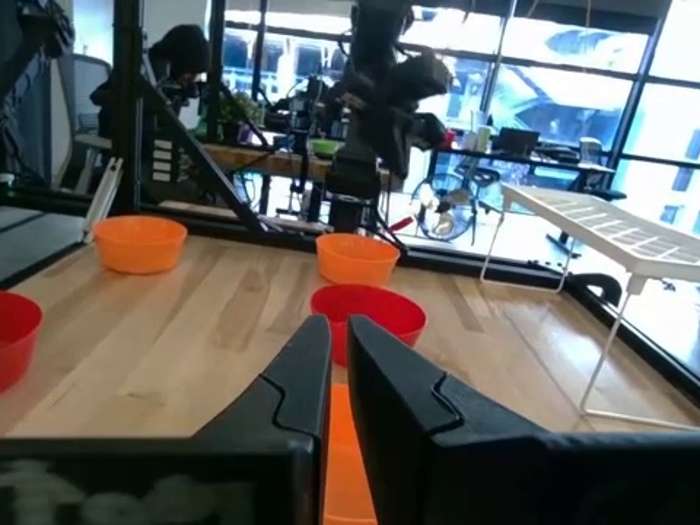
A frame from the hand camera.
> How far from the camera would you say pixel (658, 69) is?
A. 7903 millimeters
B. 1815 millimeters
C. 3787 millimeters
C
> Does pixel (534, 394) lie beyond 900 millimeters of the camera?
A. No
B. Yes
A
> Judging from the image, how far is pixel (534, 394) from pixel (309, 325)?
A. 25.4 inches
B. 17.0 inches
B
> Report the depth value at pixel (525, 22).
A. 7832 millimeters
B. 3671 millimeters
B
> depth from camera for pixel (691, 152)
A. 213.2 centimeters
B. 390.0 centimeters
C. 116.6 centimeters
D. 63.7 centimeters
B
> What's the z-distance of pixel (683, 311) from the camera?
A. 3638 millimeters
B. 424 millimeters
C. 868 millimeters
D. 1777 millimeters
A
